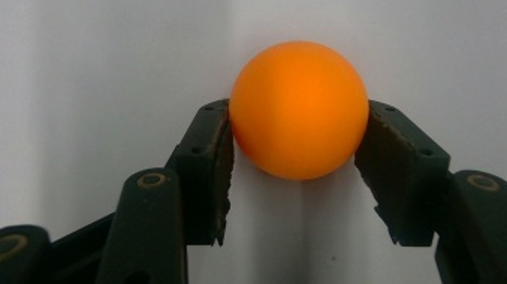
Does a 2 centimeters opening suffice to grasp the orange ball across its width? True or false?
false

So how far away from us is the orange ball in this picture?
8.0 centimeters

